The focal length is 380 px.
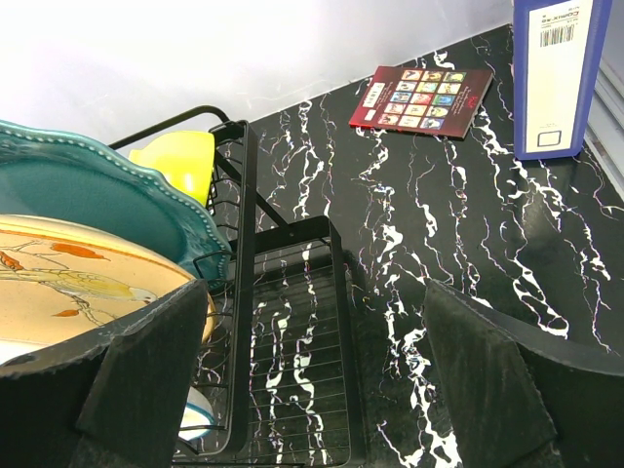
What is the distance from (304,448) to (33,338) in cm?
28.9

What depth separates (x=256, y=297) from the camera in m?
0.550

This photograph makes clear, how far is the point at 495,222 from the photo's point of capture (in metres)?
0.464

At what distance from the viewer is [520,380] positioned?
0.079 metres

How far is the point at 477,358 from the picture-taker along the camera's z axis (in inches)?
3.91

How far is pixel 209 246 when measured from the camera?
0.863 ft

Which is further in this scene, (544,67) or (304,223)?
(304,223)

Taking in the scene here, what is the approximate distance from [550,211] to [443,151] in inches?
6.62

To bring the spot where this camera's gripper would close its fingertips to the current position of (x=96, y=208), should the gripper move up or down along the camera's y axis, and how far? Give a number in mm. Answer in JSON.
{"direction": "up", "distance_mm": 39}

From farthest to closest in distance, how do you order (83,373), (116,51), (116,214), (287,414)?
(116,51) → (287,414) → (116,214) → (83,373)

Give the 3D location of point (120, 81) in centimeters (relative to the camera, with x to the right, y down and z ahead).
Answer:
(-35.6, -28.5, 68.8)

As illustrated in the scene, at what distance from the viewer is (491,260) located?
1.454 ft

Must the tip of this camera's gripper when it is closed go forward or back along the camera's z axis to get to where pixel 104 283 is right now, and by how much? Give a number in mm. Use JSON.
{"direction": "forward", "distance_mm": 92}

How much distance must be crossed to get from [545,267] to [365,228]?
0.735 feet

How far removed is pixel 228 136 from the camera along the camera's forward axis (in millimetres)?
354

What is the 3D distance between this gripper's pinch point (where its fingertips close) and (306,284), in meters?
0.382

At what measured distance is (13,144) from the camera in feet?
0.629

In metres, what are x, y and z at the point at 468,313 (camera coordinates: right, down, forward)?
(0.042, 0.021, 0.105)

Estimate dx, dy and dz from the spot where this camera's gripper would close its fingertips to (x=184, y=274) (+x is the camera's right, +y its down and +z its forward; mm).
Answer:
(-69, 0, 58)

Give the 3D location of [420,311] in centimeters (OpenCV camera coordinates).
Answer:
(12.5, 8.7, 45.5)

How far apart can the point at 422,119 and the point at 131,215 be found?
47.5cm

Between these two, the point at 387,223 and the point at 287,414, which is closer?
the point at 287,414

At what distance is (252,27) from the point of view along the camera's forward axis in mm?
620

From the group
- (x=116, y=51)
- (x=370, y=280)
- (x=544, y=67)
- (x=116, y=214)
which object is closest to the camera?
(x=116, y=214)

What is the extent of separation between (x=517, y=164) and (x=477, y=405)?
471 millimetres

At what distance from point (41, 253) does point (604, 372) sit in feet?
0.807

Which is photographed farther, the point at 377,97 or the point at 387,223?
the point at 377,97
